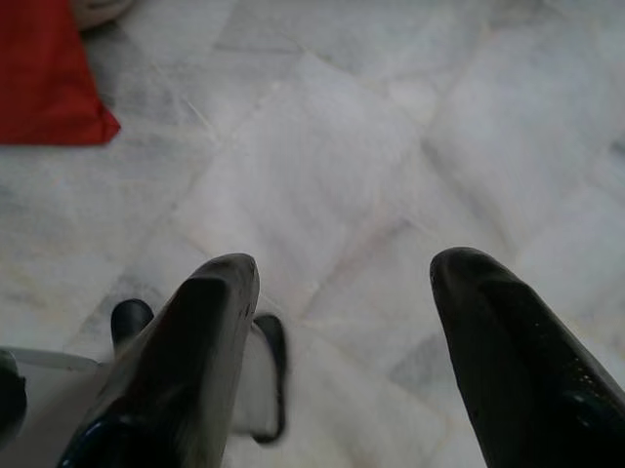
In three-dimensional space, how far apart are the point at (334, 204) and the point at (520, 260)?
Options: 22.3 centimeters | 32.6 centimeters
32.6 centimeters
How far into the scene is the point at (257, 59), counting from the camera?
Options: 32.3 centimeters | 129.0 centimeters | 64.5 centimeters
64.5 centimeters
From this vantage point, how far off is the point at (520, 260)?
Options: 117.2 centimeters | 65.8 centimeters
65.8 centimeters
